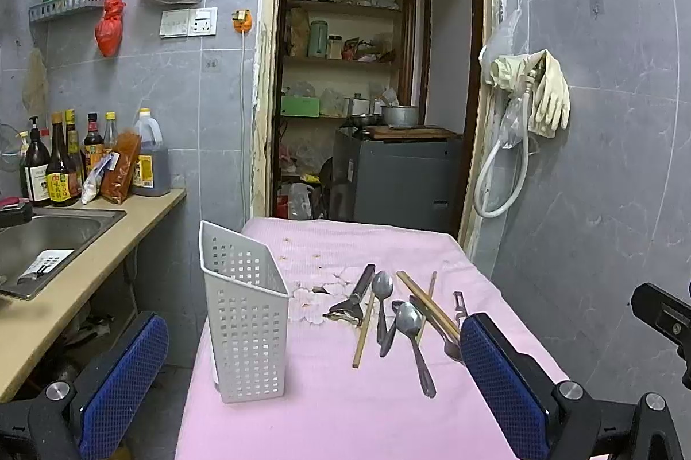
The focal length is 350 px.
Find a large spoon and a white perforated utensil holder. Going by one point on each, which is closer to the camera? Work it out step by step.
Large spoon: at (410, 318), depth ≈ 46.1 cm
White perforated utensil holder: at (248, 295), depth ≈ 28.7 cm
Comparison: 28.7 < 46.1
Closer: white perforated utensil holder
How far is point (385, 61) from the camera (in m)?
2.115
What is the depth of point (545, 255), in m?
0.864
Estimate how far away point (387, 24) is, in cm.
208.8
